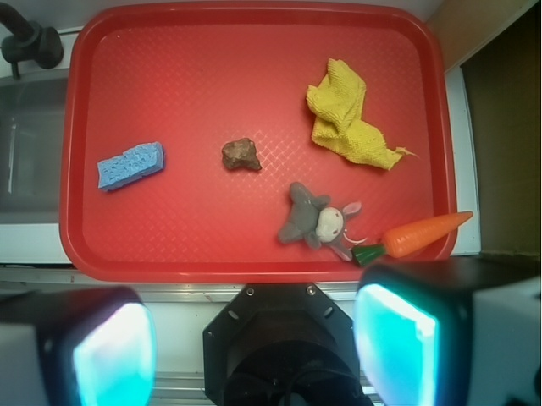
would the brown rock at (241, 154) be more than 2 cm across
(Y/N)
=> Y
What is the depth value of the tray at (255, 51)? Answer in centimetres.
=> 30.5 cm
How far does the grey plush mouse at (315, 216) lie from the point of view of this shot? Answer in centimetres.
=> 26.3 cm
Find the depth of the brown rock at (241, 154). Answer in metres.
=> 0.266 m
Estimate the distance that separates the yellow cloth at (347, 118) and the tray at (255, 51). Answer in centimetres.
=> 13.2 cm
